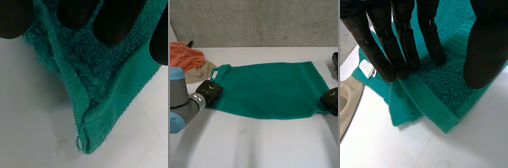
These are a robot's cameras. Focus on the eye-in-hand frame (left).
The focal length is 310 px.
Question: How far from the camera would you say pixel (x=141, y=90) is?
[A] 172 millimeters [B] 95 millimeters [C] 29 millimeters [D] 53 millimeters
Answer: A

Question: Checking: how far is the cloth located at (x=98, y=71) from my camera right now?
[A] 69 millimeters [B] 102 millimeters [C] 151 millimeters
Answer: C

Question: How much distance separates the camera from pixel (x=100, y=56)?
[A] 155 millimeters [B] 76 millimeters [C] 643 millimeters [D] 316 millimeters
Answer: A

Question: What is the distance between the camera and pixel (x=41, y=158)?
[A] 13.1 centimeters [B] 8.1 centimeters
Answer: A

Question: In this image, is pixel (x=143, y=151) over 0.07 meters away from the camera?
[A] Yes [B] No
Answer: A

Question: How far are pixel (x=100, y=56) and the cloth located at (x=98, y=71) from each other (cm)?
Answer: 0.9 centimeters

